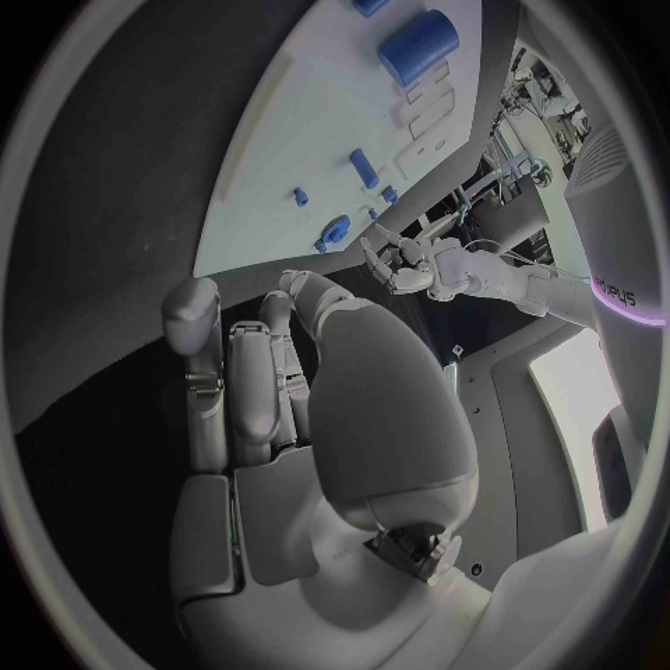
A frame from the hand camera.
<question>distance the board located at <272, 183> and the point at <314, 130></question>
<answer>About 5.0 cm</answer>
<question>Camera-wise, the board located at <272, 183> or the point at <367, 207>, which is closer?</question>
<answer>The board located at <272, 183></answer>
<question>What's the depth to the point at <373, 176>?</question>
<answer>About 15.9 cm</answer>
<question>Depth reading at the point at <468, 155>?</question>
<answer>About 32.4 cm</answer>
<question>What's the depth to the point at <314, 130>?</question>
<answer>About 11.3 cm</answer>
